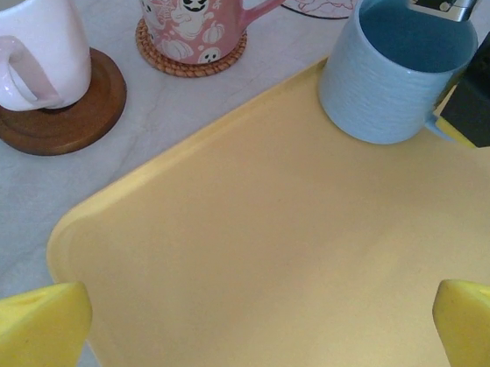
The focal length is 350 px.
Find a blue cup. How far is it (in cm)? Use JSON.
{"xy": [387, 81], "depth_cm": 22.7}
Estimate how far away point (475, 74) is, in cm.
20.6
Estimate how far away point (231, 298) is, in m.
0.235
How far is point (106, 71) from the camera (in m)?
0.300
